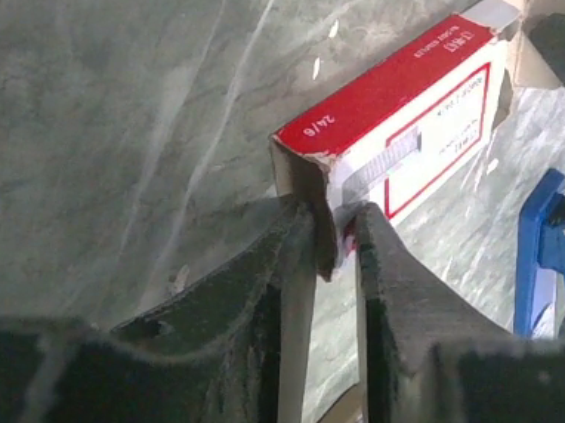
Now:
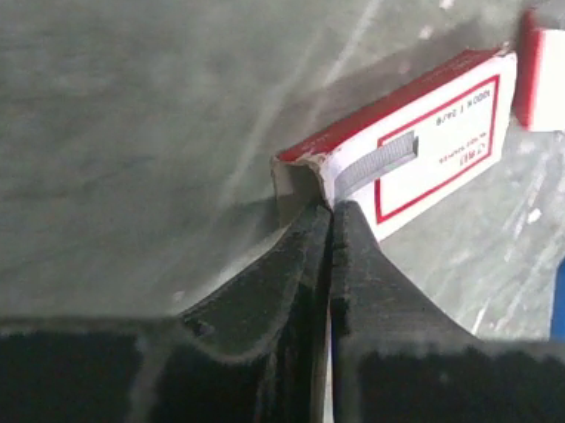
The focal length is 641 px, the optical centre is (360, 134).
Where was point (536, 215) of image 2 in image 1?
[494, 164]
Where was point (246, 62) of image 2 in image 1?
[132, 49]
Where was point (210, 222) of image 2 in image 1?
[117, 242]
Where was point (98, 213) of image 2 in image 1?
out of view
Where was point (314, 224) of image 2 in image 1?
on the gripper
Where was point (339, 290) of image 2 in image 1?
on the gripper
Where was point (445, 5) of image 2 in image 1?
out of view
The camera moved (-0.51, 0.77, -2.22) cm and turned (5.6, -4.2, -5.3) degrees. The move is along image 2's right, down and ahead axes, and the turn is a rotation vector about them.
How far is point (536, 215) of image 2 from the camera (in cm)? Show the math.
Match in image 1: (494, 164)
Lens distortion: small
Without the rotation = (494, 164) rotated by (-5.6, 4.2, 5.3) degrees = (539, 243)
Shift in y = 243 − 215 = 28 px
Pixels from centre = 243 − 134 = 109 px
Depth = (focal length × move down − pixels from centre × move ahead) / shift = (641 × 0.77 − 109 × (-2.22)) / 28 = (493.57 − (-241.98)) / 28 = 735.55 / 28 = 26.3 cm
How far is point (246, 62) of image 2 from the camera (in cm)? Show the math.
Match in image 1: (132, 49)
Lens distortion: small
Without the rotation = (132, 49) rotated by (-5.6, 4.2, 5.3) degrees = (191, 95)
Shift in x = 191 − 246 = -55 px
Pixels from centre = 191 − 360 = -169 px
Depth = (focal length × move right − pixels from centre × move ahead) / shift = (641 × (-0.51) − (-169) × (-2.22)) / (-55) = (-326.91 − 375.18) / (-55) = -702.09 / (-55) = 12.8 cm
